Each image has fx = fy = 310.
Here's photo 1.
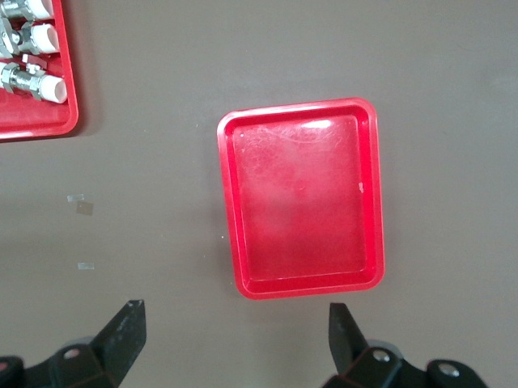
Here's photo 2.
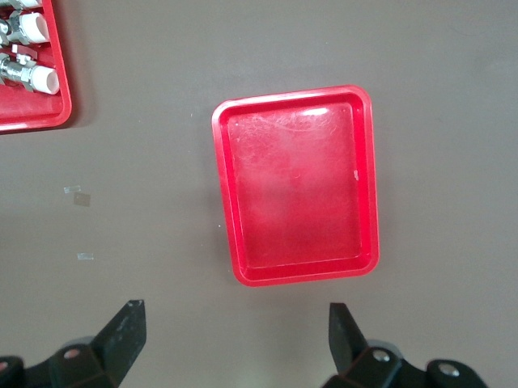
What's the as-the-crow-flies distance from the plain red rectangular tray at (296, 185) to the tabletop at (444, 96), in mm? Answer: approximately 294 millimetres
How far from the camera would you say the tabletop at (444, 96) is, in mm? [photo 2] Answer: approximately 530 millimetres
